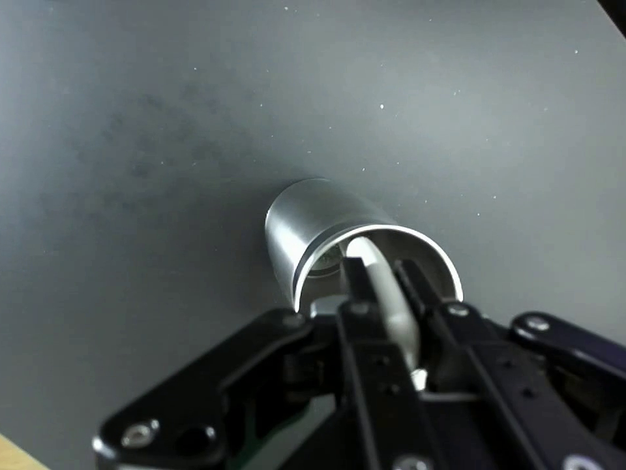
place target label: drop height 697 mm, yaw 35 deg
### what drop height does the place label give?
697 mm

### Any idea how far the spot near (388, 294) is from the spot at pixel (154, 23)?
~14.4 in

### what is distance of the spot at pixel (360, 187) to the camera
~18.1 in

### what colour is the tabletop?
dark grey

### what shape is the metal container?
It's a cylinder with a round open mouth.

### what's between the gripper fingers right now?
a slim, whitish rod-like object

